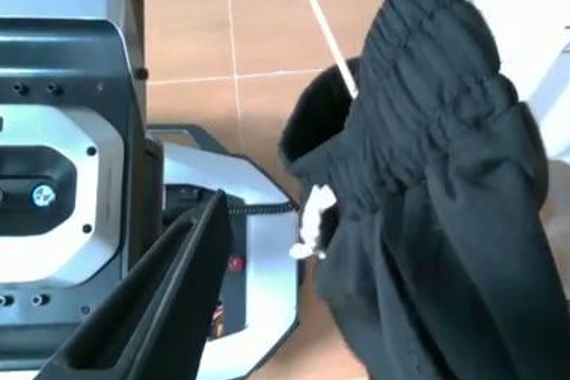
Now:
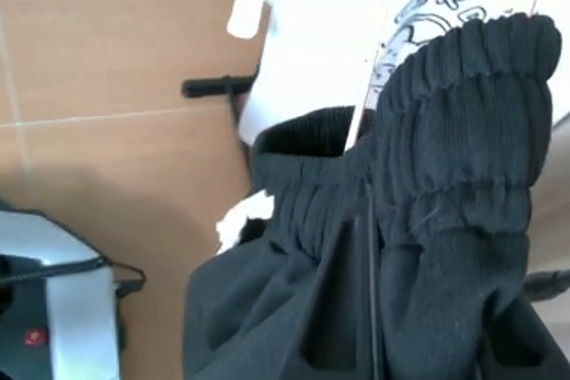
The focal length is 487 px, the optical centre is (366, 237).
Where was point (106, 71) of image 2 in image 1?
[308, 28]
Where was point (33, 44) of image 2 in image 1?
[252, 4]
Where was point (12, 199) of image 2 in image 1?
[228, 144]
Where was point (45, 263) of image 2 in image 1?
[247, 202]
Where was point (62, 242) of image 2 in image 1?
[262, 185]
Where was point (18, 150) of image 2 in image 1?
[234, 99]
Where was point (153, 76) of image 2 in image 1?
[348, 32]
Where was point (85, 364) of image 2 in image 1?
[270, 292]
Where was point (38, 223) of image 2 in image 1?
[245, 167]
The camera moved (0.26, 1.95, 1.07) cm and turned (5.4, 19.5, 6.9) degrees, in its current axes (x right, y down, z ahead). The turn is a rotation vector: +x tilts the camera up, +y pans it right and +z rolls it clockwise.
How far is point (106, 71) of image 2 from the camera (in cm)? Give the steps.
Match in image 1: (308, 28)
Lens distortion: small
Corrected for the turn = (308, 28) rotated by (-5.4, -19.5, -6.9) degrees = (106, 80)
Shift in y = 80 − 71 = 9 px, too small to triangulate
Depth by eye ≈ 123.2 cm
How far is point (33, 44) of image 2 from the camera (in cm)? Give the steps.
Match in image 1: (252, 4)
Lens distortion: small
Corrected for the turn = (252, 4) rotated by (-5.4, -19.5, -6.9) degrees = (34, 53)
Shift in y = 53 − 44 = 9 px, too small to triangulate
Depth by eye ≈ 118.0 cm
